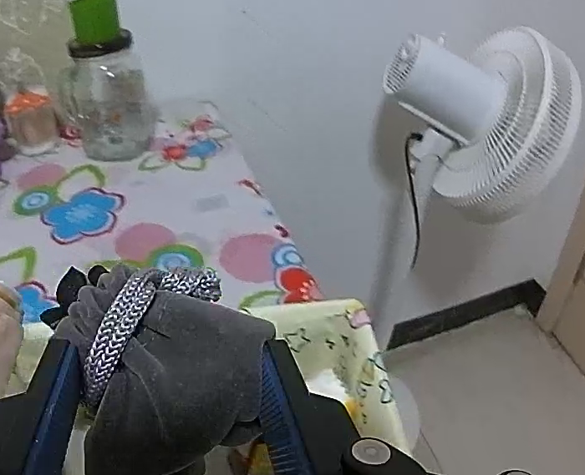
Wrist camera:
Q: Which has more distance from the camera: the green lid @ [95, 19] or the grey drawstring pouch @ [170, 388]?
A: I'd go with the green lid.
Q: Which is closest to the camera between the small orange-lidded jar @ [27, 119] and point [290, 42]?
A: The small orange-lidded jar @ [27, 119] is in front.
Q: Between the yellow fabric storage box @ [347, 336] and the grey drawstring pouch @ [170, 388], how far is it (mm)?
A: That's roughly 148 mm.
Q: I need to know which is nearer the camera, the white floor fan @ [489, 128] or the yellow fabric storage box @ [347, 336].
A: The yellow fabric storage box, by the look of it.
